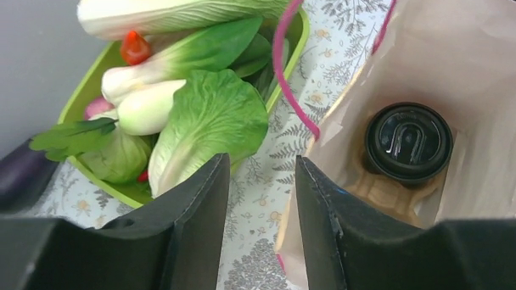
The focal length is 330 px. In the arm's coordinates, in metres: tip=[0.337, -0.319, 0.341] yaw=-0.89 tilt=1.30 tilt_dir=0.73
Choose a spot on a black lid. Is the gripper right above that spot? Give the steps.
Black lid: at (408, 136)
Spot straight below the gripper: (305, 232)
Error right in the image ~ 0.119 m
Error up in the image ~ 0.085 m
Image right, in the arm's axes = (cos(yaw), sin(yaw)) = (cos(-0.89), sin(-0.89)) = (0.629, -0.777)
Image up, in the arm's axes = (-sin(yaw), cos(yaw)) = (0.777, 0.629)
Move = error right * image right + error up * image up = 0.119 * (0.629, -0.777) + 0.085 * (0.777, 0.629) = (0.141, -0.039) m
Goal = tip + move = (0.337, -0.319) + (0.141, -0.039) = (0.478, -0.358) m
Distance to move = sqrt(0.141**2 + (-0.039)**2) = 0.146 m
Lined up (within 0.02 m)? 0.146 >= 0.02, so no
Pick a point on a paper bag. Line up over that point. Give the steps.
Paper bag: at (459, 52)
Spot straight below the gripper: (305, 232)
Error right in the image ~ 0.144 m
Error up in the image ~ 0.121 m
Image right, in the arm's axes = (cos(yaw), sin(yaw)) = (cos(-0.89), sin(-0.89)) = (0.629, -0.777)
Image up, in the arm's axes = (-sin(yaw), cos(yaw)) = (0.777, 0.629)
Move = error right * image right + error up * image up = 0.144 * (0.629, -0.777) + 0.121 * (0.777, 0.629) = (0.185, -0.036) m
Goal = tip + move = (0.337, -0.319) + (0.185, -0.036) = (0.522, -0.355) m
Distance to move = sqrt(0.185**2 + (-0.036)**2) = 0.188 m
Lined up to begin with (within 0.02 m)? 0.188 >= 0.02, so no
